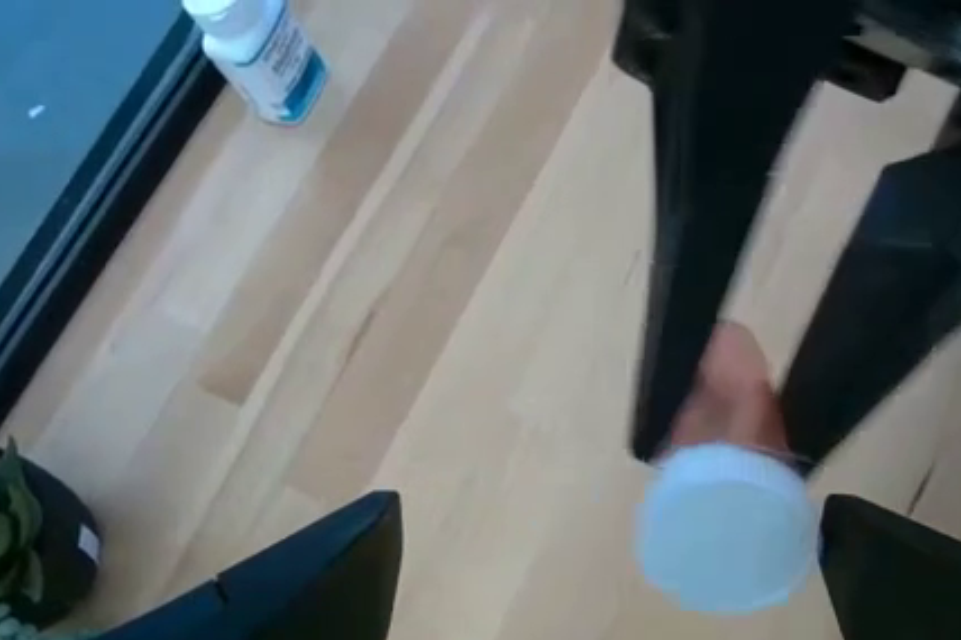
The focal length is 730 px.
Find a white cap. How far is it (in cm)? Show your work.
Position in the image: (728, 542)
Edge pixels: (638, 527), (816, 527)
Size in pixels = 816 − 638 = 178 px
Real size ≈ 2.6 cm
Distance from the camera = focal length × real size ÷ size in pixels = 730 × 2.6 ÷ 178 = 10.7 cm
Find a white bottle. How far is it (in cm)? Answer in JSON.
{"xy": [259, 48], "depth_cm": 41.3}
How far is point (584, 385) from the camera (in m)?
0.366
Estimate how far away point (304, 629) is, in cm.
7.6
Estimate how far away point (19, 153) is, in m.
1.819
